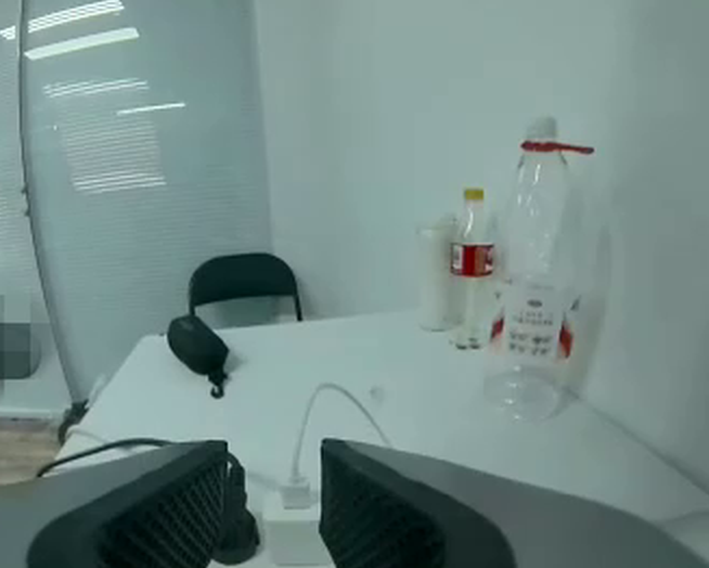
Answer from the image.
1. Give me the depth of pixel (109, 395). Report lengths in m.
0.358 m
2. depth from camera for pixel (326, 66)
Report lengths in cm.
114.8 cm
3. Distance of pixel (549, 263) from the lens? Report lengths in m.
0.309 m
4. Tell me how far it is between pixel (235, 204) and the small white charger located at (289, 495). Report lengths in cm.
129.1 cm
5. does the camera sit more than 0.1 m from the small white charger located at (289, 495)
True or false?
True
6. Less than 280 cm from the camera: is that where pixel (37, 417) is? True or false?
True
